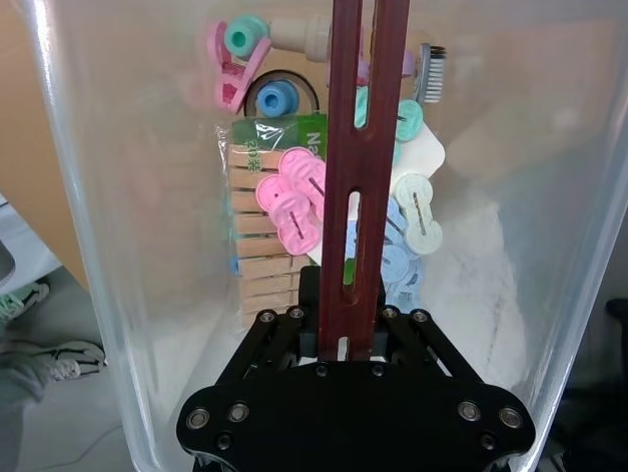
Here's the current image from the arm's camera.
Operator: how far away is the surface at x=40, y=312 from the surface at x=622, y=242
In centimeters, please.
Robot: Approx. 166.6 centimeters
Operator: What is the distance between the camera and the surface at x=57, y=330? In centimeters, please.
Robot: Approx. 110.5 centimeters
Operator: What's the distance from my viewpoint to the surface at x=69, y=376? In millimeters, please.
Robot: Approx. 1101 millimeters
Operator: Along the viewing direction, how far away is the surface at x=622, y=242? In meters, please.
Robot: Approx. 1.132 meters
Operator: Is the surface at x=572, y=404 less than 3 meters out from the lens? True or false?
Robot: True
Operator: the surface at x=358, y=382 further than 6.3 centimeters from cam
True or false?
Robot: True
